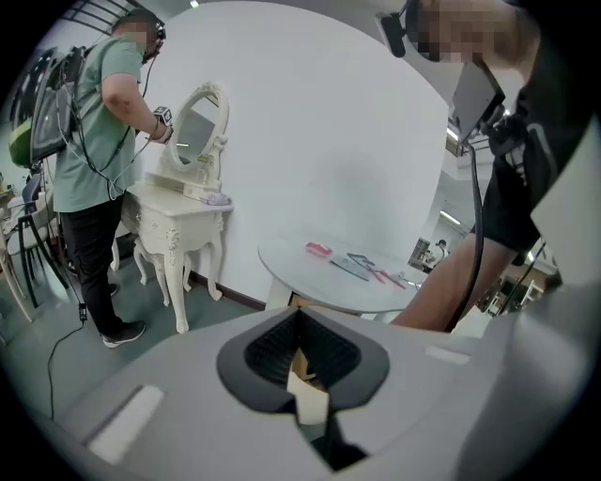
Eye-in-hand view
Estimate the distance between the camera and the spot at x=360, y=226.
790 millimetres
The spot at x=324, y=154 from the spot at x=360, y=226, distance?
458 millimetres
How far from the camera would you say the spot at x=242, y=210 is?
844 millimetres
